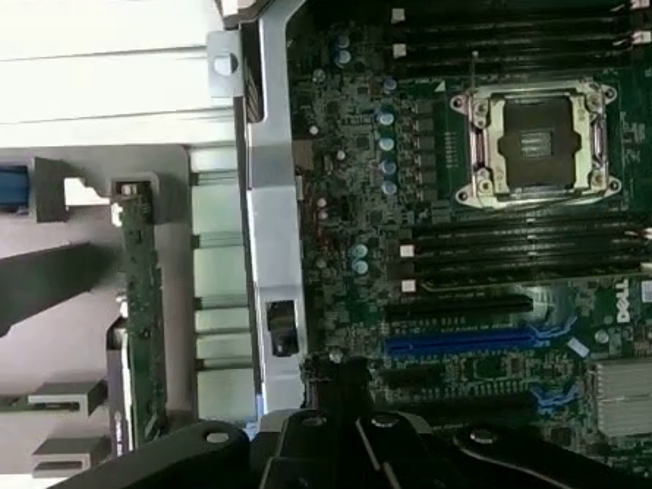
[request] Can you tell me whether the point at (368,221) or the point at (136,255) is closer to the camera?
[reply] the point at (136,255)
[request] Can you tell me whether the point at (548,246) or the point at (157,483) is closer to the camera?
[reply] the point at (157,483)
[request] Can you tell me whether the point at (166,454) or the point at (459,243) is closer to the camera?
[reply] the point at (166,454)
[request] How far from the camera would you say the point at (406,122) is?
[reply] 34.6 cm
[request] Find the real distance, not the image one, between the point at (406,122) and the point at (459,243).
[reply] 8.0 cm
[request] What is the distance between the point at (368,221) and the point at (166,454), measured point to point?
[reply] 26.4 cm
[request] Please estimate how far the point at (136,255) lies from the point at (157,483).
[reply] 21.9 cm
